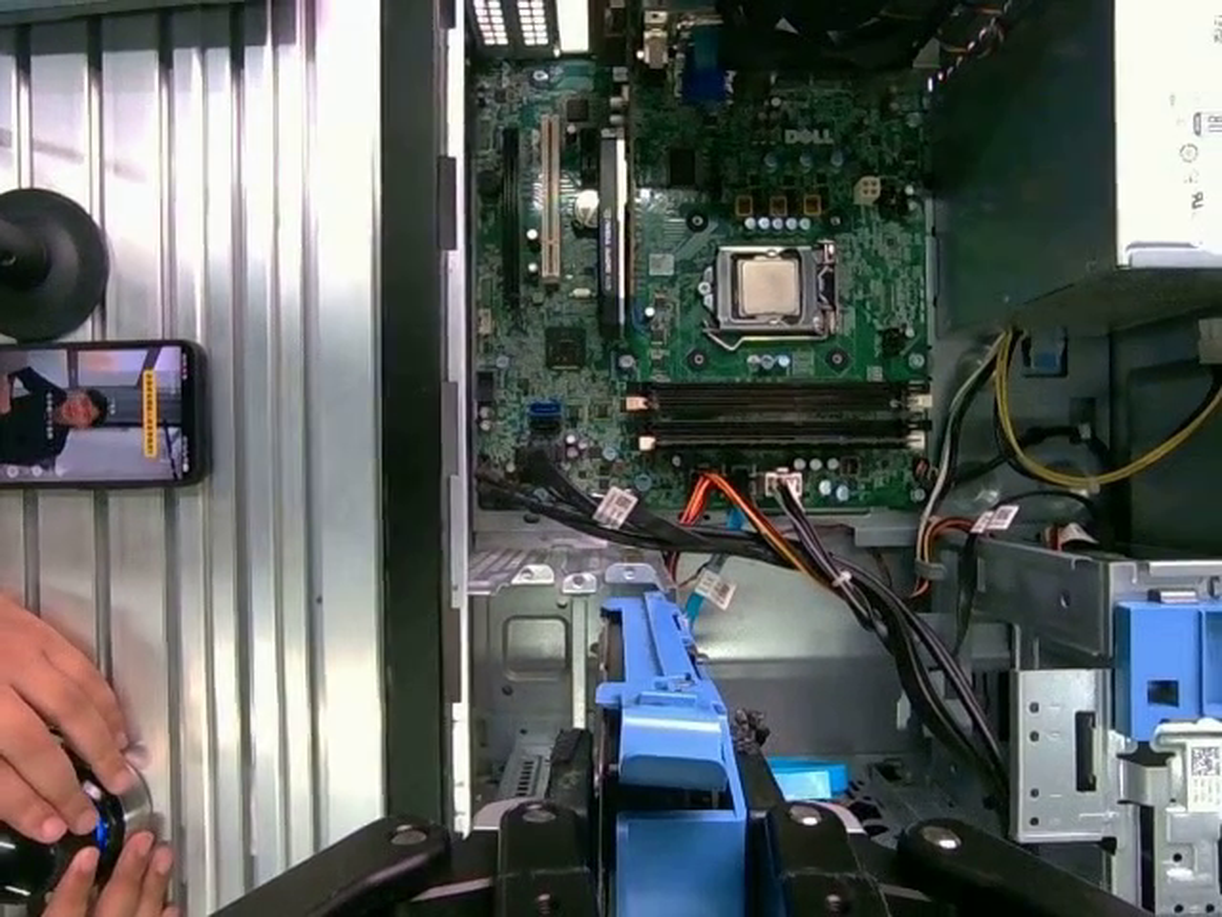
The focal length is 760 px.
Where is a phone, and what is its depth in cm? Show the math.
Location: (107, 411)
Edges: (104, 342), (104, 486)
Span in pixels = 486 - 342 = 144 px
Physical span ≈ 7.8 cm
Depth = focal length × physical span / span in pixels = 760 × 7.8 / 144 = 41.2 cm
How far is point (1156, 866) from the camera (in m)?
0.266
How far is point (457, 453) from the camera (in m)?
0.254
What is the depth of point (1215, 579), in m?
0.262
